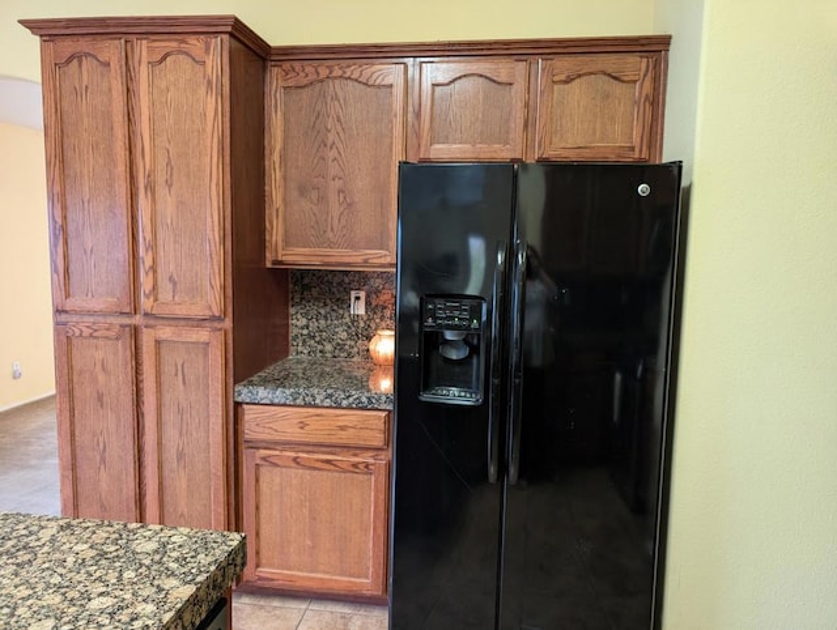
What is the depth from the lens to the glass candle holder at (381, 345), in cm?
247.7
